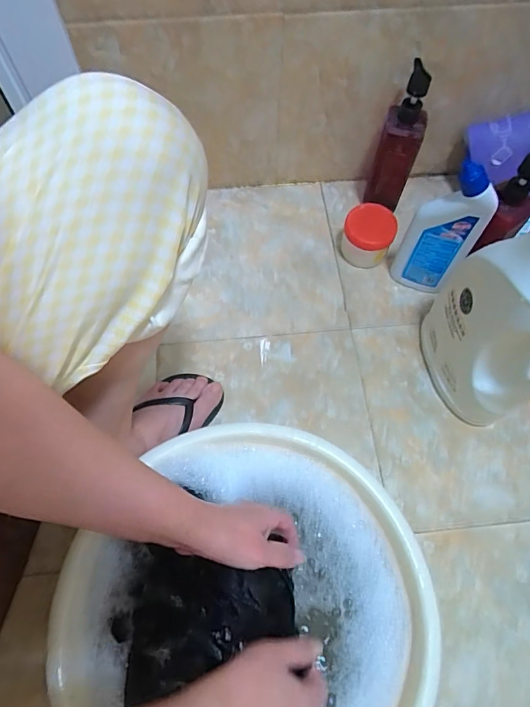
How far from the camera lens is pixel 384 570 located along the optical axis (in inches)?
17.77

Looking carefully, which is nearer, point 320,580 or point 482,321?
point 320,580

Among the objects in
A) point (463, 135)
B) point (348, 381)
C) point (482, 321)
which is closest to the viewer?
point (482, 321)

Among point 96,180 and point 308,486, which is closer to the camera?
point 96,180

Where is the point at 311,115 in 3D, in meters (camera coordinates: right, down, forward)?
(0.073, -0.374, 0.707)

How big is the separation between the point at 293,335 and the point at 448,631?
423 mm

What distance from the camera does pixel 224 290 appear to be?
0.721 metres

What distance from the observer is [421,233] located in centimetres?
63.2

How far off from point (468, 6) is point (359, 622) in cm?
73.9

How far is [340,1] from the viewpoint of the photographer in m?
0.560

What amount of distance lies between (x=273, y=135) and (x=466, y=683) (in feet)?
2.582

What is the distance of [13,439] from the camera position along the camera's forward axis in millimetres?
274

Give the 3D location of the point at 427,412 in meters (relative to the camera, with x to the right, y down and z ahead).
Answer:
(0.229, 0.082, 0.633)

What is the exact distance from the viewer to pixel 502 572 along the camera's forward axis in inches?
21.70

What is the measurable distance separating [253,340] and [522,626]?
1.606 ft

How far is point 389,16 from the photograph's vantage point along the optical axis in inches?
22.98

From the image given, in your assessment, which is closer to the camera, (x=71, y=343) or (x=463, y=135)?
(x=71, y=343)

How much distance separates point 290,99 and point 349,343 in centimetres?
37.8

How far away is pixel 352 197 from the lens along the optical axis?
808 millimetres

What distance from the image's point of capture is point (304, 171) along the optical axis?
800 millimetres

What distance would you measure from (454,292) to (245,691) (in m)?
0.478

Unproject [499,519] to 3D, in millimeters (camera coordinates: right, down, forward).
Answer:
(300, 212, 576)

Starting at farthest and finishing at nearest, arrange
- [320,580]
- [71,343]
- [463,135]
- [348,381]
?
[463,135] → [348,381] → [320,580] → [71,343]
